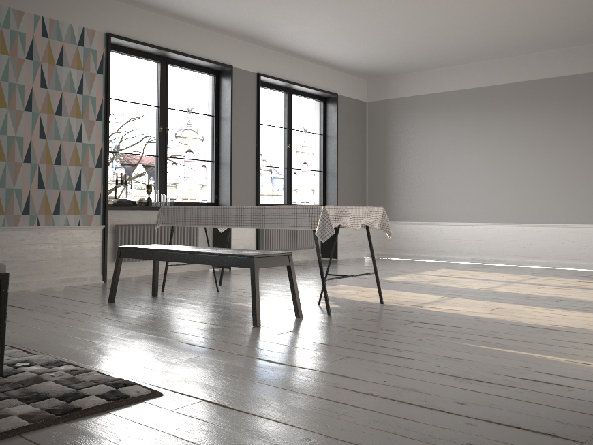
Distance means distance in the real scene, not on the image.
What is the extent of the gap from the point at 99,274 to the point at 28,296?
106 cm

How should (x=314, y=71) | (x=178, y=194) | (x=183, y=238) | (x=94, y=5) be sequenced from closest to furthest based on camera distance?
(x=94, y=5), (x=183, y=238), (x=314, y=71), (x=178, y=194)

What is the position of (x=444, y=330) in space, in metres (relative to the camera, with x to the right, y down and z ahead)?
(0.92, 0.68, 3.79)

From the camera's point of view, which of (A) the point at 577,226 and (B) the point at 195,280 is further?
(A) the point at 577,226

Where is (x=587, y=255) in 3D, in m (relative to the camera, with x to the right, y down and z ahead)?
(3.86, 0.43, 7.95)

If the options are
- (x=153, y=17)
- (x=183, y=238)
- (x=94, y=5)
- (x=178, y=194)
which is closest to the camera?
(x=94, y=5)

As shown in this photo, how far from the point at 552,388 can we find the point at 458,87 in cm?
723

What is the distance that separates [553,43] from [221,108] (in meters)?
4.48

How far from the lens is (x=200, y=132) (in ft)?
156

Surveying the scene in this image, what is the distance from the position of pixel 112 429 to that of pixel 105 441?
11 cm

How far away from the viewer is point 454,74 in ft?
29.9

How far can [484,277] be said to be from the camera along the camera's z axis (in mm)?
6918

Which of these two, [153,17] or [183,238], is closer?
[153,17]

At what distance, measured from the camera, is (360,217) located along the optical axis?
15.3 ft

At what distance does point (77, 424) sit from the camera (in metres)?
2.13

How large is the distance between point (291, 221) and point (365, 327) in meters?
1.03

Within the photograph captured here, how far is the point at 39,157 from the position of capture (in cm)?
580

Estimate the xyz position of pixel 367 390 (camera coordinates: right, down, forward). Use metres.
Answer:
(0.29, 0.69, 2.52)

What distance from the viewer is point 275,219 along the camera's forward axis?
4614 mm

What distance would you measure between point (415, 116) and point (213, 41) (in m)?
3.66

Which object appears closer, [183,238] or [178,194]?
[183,238]

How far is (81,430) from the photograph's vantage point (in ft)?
6.81

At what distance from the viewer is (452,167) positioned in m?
9.16
